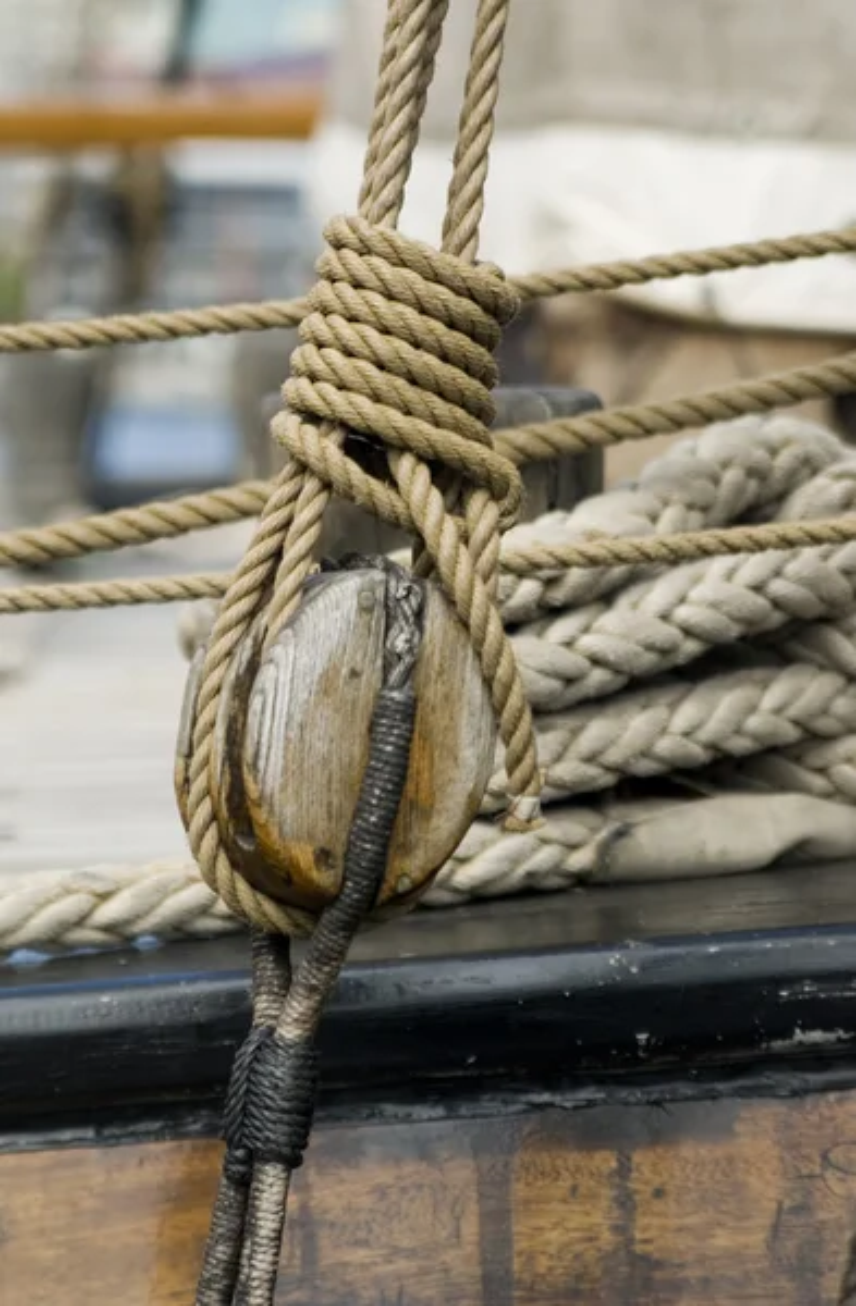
### Now find how far the rope knot at x=399, y=368 is from the wooden pulley block at x=329, y=741.
0.18m

### Pixel x=458, y=536 from pixel x=284, y=730, distance?
0.13m

### What is the distance between the camera and the rope knot at x=399, y=368?
1.51m

### the depth at pixel x=284, y=730?
1.49m

### How far from the camera would you say the wooden pulley block at x=329, y=741 is?
1.50m

### Depth estimate for pixel x=131, y=1019, please.
1.68m

### Give me the range from the camera to pixel x=55, y=1074.
1.68m

